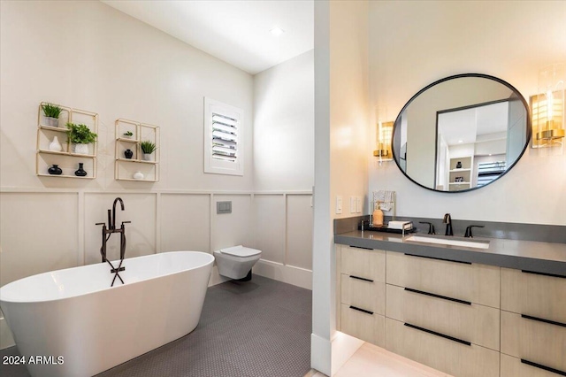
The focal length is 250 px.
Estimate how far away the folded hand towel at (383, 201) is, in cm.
218.2
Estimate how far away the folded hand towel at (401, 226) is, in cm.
193.9
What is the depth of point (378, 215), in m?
2.076
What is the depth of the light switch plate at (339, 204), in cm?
189.2
